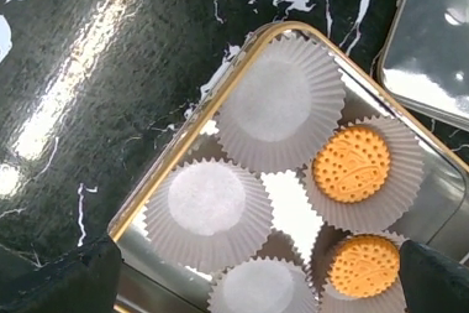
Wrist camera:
[request] Should the end effector go left or right so it's aligned with the tray located at 459,215?
[reply] right
[request] Distance the end effector must still advance to draw even with the tray located at 459,215, in centimeters?
[reply] 11.5
